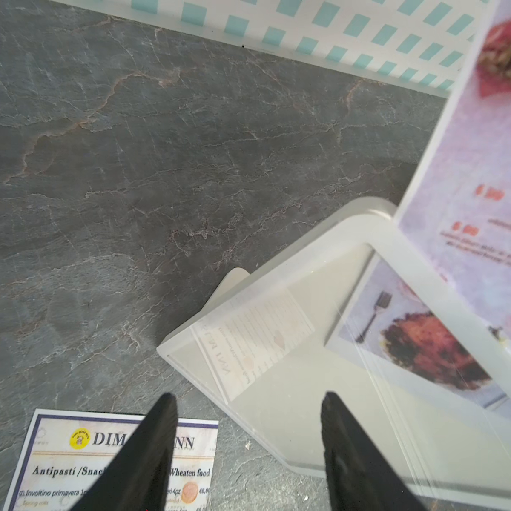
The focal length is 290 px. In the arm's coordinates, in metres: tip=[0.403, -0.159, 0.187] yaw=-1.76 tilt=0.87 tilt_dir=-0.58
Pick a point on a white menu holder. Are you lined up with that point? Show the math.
White menu holder: pixel (463, 455)
Where the gripper would land if it went straight down: (163, 372)
Error right in the image ≈ 0.120 m
Error up in the image ≈ -0.030 m
Image right, in the arm's axes = (cos(yaw), sin(yaw)) = (cos(-1.76), sin(-1.76)) = (-0.188, -0.982)
Image up, in the arm's axes = (-sin(yaw), cos(yaw)) = (0.982, -0.188)
Move = error right × image right + error up × image up = 0.120 × (-0.188, -0.982) + (-0.030) × (0.982, -0.188) = (-0.052, -0.112) m
Target = tip + move = (0.403, -0.159) + (-0.052, -0.112) = (0.351, -0.271) m
Length of the move = √((-0.052)² + (-0.112)²) = 0.123 m
Lined up (within 0.02 m)? 0.123 ≥ 0.02, so no
